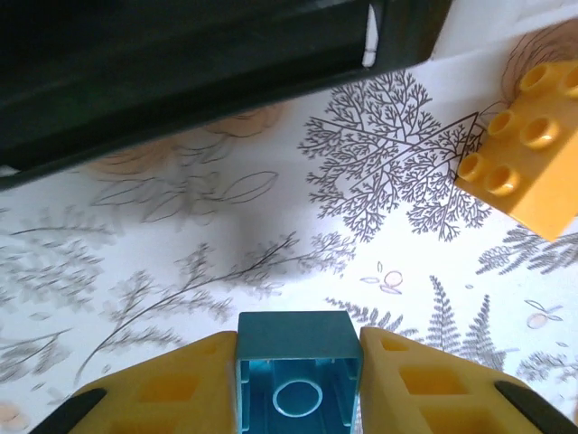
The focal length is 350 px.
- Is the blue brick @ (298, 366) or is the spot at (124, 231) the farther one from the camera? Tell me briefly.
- The spot at (124, 231), by depth.
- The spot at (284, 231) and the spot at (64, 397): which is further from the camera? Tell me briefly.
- The spot at (64, 397) is more distant.
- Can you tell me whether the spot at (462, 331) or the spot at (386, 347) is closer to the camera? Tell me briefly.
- I'd say the spot at (386, 347).
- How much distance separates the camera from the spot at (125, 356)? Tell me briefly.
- The camera is 145 millimeters from the spot at (125, 356).
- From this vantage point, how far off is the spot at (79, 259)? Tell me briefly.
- Estimated at 127 millimeters.
